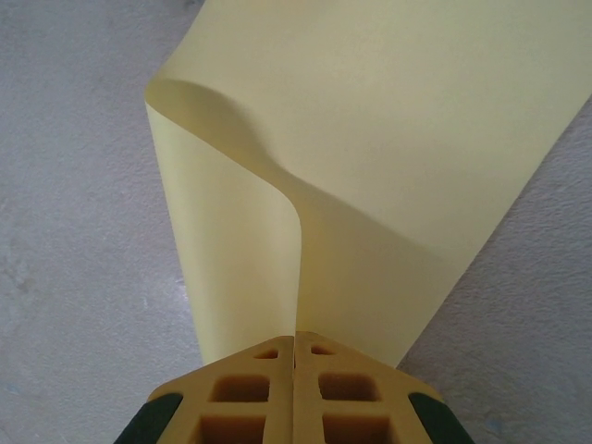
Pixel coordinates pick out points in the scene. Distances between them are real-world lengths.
distance from the spot at pixel column 292, row 406 to the spot at pixel column 393, row 226 is roughly 4.7 centimetres
A straight line from the spot at pixel column 564, row 292 to the spot at pixel column 502, row 425 would be 3.4 centimetres long.
Seen from the camera, the spot at pixel column 564, row 292 lies at a depth of 7.9 centimetres.
From where the picture was taken, the spot at pixel column 502, row 425 is about 8.4 centimetres away.
The estimated depth of the spot at pixel column 505, row 178 from the camera is 8.1 centimetres.
A straight line from the spot at pixel column 505, row 178 to the spot at pixel column 339, row 266 would be 4.3 centimetres long.
The distance from the camera to the spot at pixel column 339, row 266 is 9.3 centimetres.
